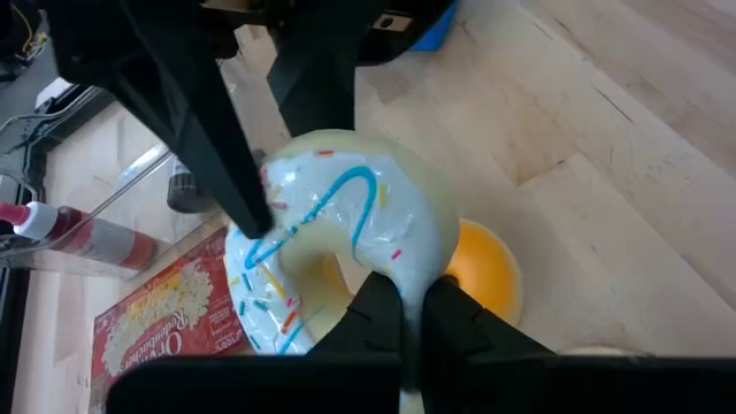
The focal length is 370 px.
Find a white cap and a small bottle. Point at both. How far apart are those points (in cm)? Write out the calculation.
White cap: pixel (37, 225), depth ≈ 27.8 cm
Small bottle: pixel (104, 242), depth ≈ 31.0 cm
Offset across the image ≈ 3.1 cm
Depth offset = 31.0 - 27.8 = 3.2 cm
Straight-line distance = sqrt(offset across the image^2 + depth offset^2) = sqrt(3.1^2 + 3.2^2) = 4.5 cm
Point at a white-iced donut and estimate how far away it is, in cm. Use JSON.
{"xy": [359, 200], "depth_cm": 8.6}
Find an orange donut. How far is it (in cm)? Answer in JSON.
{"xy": [484, 270], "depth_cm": 19.9}
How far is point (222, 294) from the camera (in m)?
0.277
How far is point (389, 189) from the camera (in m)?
0.084
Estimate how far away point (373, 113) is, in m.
0.313
